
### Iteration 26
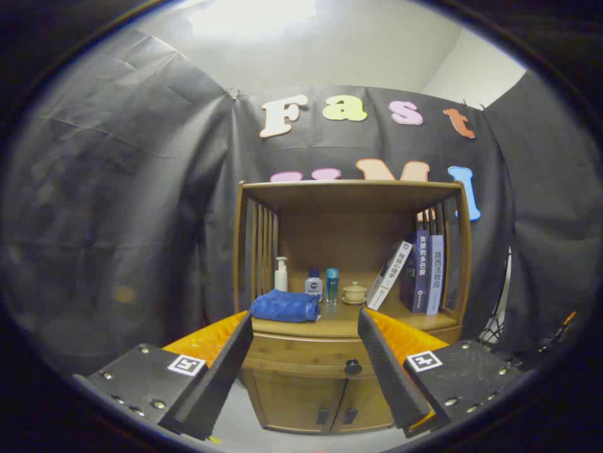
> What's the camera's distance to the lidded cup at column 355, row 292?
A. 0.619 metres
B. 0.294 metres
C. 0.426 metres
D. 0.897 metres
A
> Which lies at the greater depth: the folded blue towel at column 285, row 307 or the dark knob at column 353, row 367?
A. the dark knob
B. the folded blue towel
B

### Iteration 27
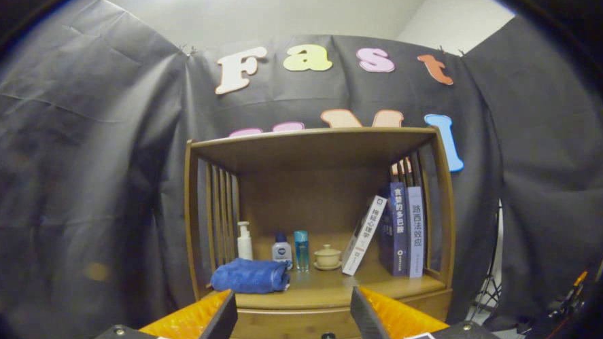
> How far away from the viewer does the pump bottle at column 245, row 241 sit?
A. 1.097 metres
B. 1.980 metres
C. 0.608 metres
C
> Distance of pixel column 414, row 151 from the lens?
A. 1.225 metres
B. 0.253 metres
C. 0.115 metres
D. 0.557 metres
D
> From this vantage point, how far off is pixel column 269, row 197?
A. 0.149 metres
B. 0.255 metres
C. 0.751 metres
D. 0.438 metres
C

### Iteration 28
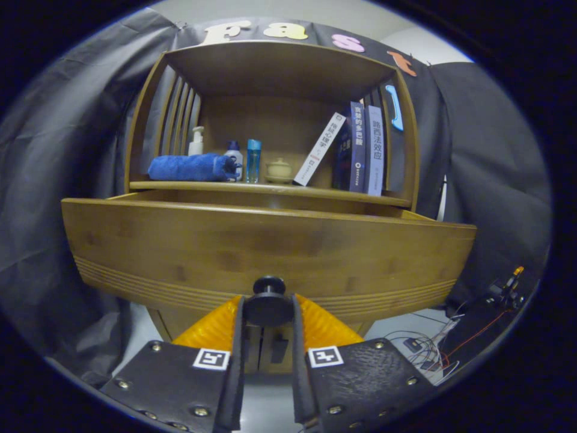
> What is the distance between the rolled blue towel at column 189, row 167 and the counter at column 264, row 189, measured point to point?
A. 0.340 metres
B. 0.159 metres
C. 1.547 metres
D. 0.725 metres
B
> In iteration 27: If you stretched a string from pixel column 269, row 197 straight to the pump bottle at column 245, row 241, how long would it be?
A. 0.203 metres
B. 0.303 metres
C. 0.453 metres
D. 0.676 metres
A
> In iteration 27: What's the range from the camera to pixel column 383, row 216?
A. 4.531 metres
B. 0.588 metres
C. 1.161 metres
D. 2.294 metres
B
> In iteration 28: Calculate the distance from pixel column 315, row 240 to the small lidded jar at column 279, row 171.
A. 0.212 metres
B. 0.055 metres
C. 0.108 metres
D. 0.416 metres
D
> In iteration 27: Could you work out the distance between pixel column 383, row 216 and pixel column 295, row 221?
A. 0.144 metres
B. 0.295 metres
B
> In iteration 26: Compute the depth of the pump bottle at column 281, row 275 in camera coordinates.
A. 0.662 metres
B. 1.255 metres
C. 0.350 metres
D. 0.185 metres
A
